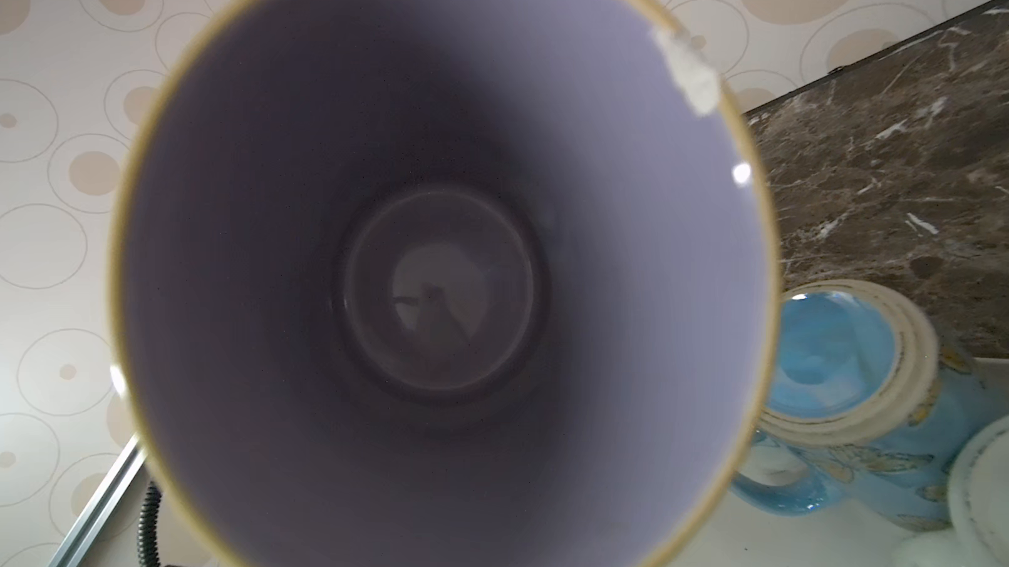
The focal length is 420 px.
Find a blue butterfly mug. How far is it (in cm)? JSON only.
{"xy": [882, 397], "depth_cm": 17.2}
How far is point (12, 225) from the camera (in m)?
0.54
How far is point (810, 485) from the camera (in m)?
0.26
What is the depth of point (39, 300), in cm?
54.2
